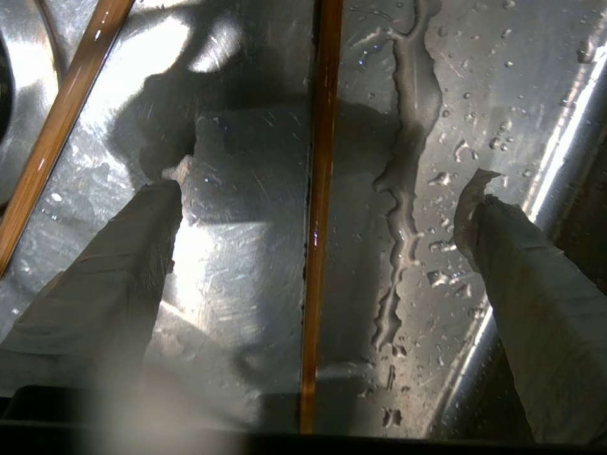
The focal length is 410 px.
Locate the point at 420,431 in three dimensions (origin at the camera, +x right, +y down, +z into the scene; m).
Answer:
(0.065, 0.113, 0.226)

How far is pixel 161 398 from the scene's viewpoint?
192mm

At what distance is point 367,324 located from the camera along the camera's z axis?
188 millimetres

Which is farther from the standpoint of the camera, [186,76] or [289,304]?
[289,304]

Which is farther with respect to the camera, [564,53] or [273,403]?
[273,403]

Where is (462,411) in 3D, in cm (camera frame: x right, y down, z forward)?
(8.1, 9.4, 21.0)

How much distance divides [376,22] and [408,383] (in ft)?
0.549

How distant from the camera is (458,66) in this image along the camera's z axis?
14.0cm

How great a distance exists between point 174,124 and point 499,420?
0.195m

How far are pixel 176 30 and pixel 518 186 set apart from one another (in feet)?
0.452

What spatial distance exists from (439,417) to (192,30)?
0.702 ft

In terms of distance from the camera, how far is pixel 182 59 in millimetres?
126

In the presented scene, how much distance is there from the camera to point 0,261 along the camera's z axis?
0.146m

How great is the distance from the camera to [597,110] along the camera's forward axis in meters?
0.153

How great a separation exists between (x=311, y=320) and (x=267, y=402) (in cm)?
5.6

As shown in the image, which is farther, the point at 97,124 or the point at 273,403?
the point at 273,403

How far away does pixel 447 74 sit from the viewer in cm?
14.1

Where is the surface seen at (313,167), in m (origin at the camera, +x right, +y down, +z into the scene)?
(0.003, -0.022, 0.150)

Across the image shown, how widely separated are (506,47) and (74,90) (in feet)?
0.467

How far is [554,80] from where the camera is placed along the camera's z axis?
146 mm

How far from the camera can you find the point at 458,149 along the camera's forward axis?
0.506 ft
